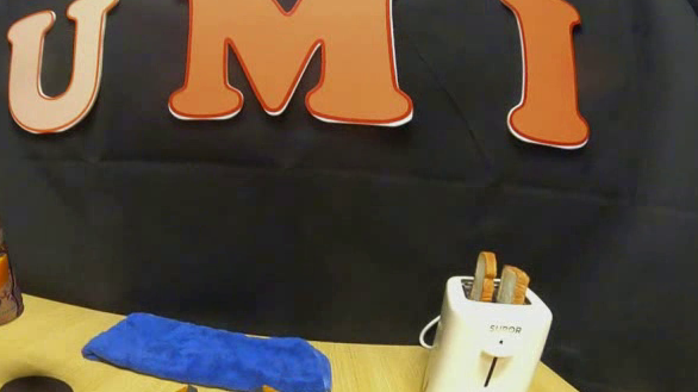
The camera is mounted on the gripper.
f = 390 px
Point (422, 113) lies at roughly 0.48 m from the camera.
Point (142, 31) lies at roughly 0.47 m from the camera.
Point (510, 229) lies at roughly 0.50 m from the camera.
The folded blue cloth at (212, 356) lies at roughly 0.41 m from the camera.
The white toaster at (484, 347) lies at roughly 0.31 m from the camera.
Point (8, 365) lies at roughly 0.27 m from the camera.
